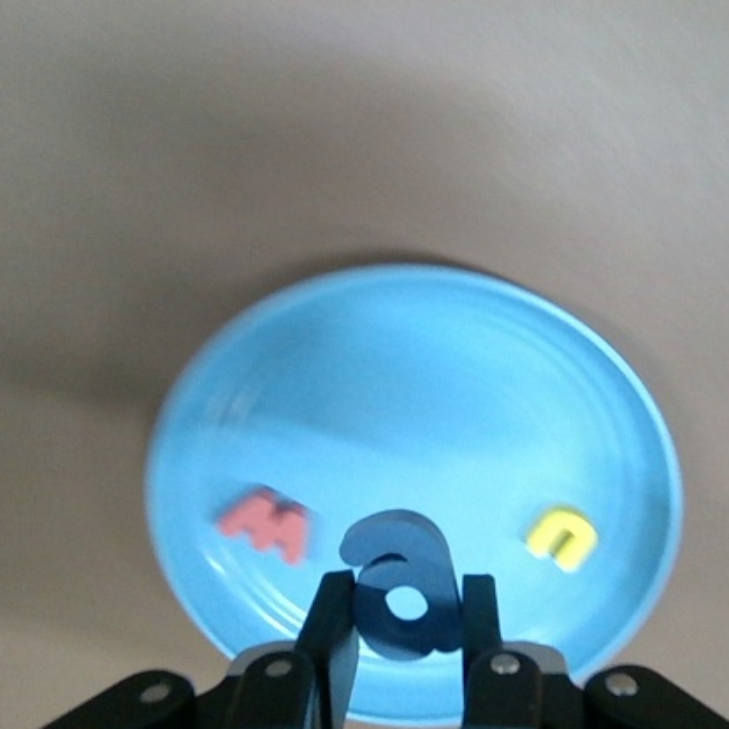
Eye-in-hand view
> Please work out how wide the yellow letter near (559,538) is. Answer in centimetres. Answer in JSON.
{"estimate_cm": 2.5}
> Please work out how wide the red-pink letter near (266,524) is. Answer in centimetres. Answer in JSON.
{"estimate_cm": 3.2}
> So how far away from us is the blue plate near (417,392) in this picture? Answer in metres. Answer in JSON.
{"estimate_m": 0.256}
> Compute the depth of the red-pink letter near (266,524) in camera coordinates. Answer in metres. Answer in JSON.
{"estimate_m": 0.268}
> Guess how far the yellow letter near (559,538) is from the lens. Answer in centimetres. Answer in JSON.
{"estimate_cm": 27.4}
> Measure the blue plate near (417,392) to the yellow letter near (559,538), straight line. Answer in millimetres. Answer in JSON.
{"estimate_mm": 84}
